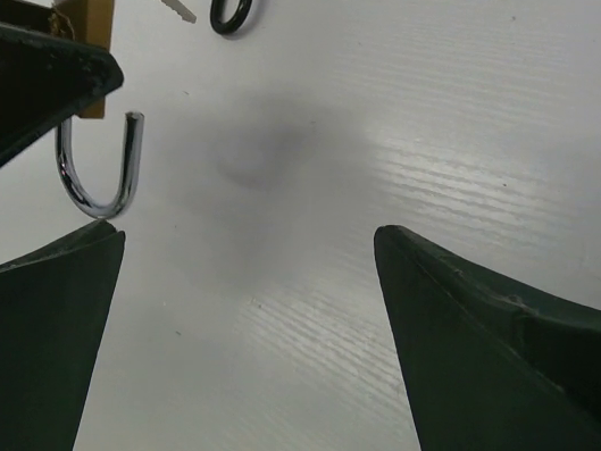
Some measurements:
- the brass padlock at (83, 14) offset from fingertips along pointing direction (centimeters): 5
